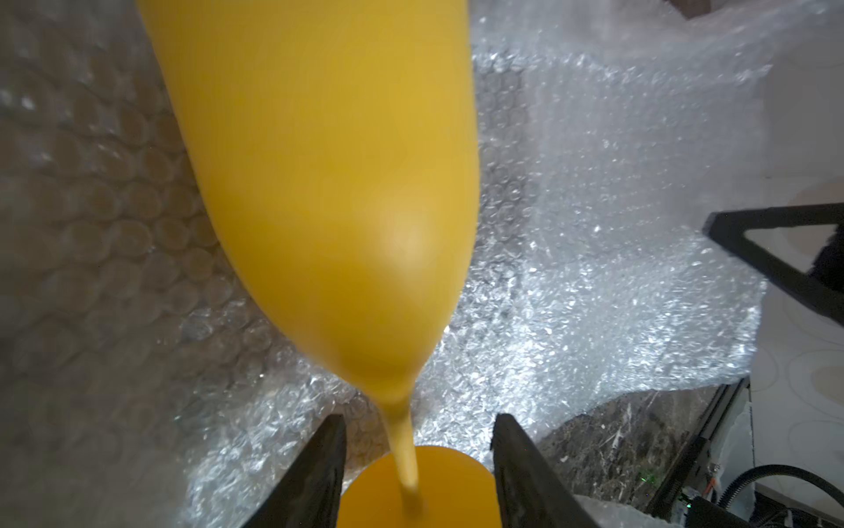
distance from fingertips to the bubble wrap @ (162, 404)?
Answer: Around 9.2 centimeters, I'd say.
